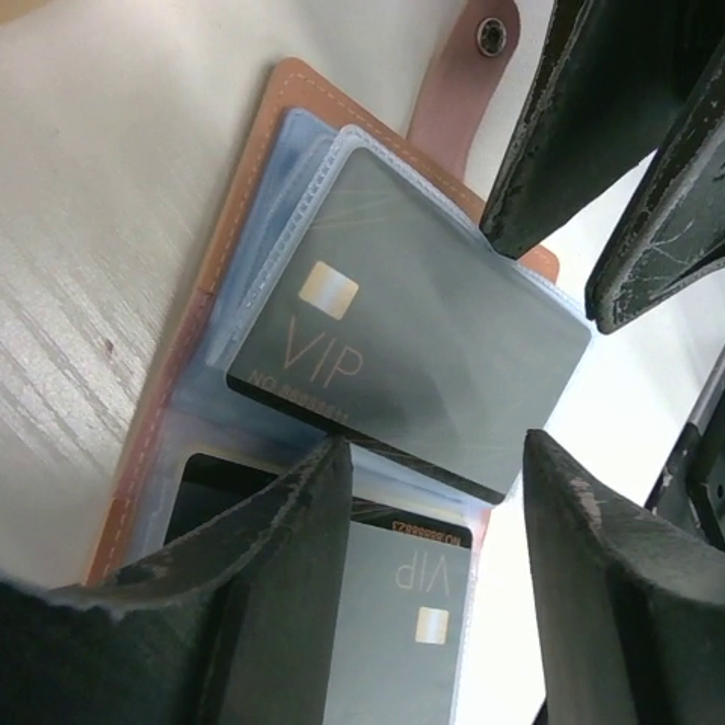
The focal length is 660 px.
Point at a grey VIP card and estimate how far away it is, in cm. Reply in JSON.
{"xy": [413, 327], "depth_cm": 14.5}
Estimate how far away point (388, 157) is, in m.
0.132
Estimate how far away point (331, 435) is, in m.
0.136
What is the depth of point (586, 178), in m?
0.159
